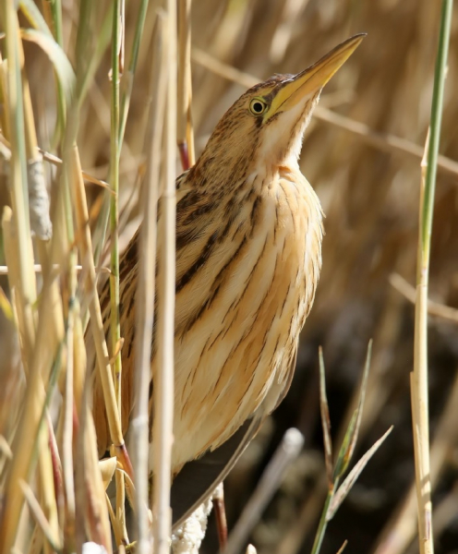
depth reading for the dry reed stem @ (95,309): 51.7 cm
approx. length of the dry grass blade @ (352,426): 6.6 cm
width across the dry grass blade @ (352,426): 0.5 cm
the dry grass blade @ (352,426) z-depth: 56.6 cm
